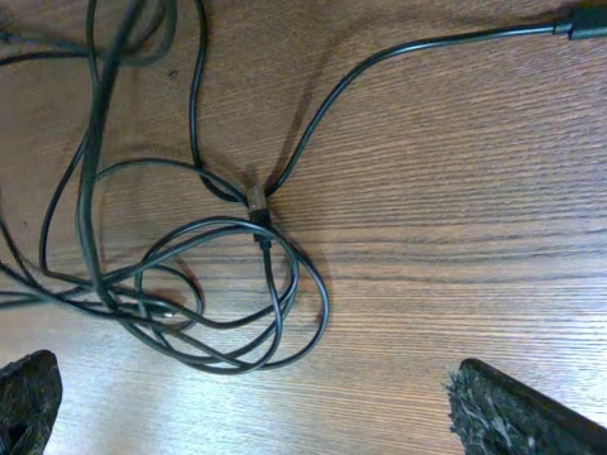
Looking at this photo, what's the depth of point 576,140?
Looks like 16.8 cm.
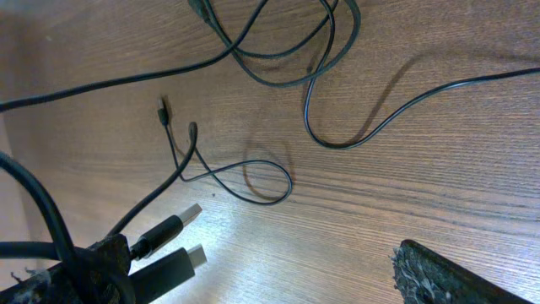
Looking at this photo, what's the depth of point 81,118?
Looks like 49.7 cm.
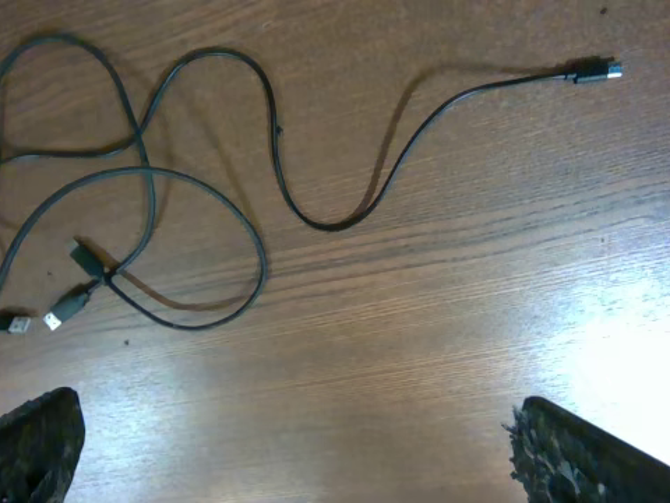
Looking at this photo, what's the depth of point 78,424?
Looks like 9.0 cm.
